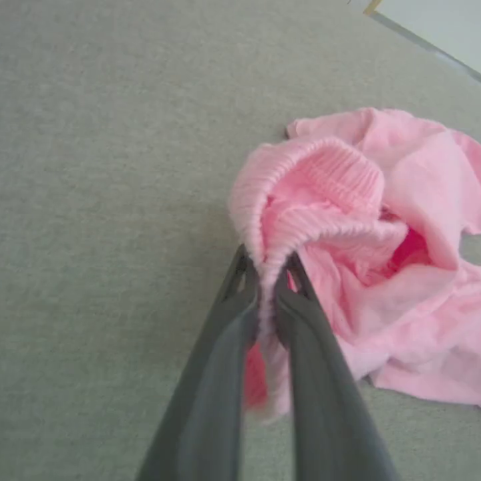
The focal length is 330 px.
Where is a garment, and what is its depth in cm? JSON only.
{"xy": [399, 301], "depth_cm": 16.9}
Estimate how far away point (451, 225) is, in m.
0.200
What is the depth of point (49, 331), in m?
0.138
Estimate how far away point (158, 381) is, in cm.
15.1
